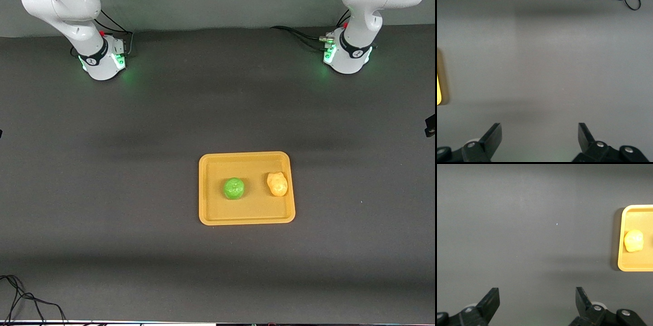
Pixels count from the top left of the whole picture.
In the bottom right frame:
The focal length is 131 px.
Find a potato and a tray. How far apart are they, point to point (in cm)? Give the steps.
Potato: at (633, 240), depth ~ 48.7 cm
Tray: at (621, 261), depth ~ 53.0 cm
Difference across the image ~ 8.7 cm
Depth difference = 53.0 - 48.7 = 4.3 cm
Total distance = sqrt(difference across the image**2 + depth difference**2) = sqrt(8.7**2 + 4.3**2) = 9.7 cm
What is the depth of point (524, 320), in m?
0.62
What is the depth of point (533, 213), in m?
0.53
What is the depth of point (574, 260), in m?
0.56
